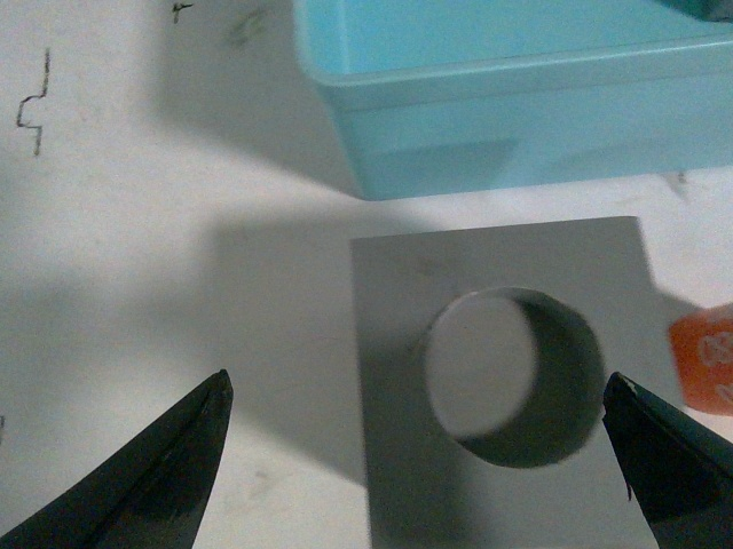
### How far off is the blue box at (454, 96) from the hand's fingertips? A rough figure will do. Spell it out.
nine centimetres

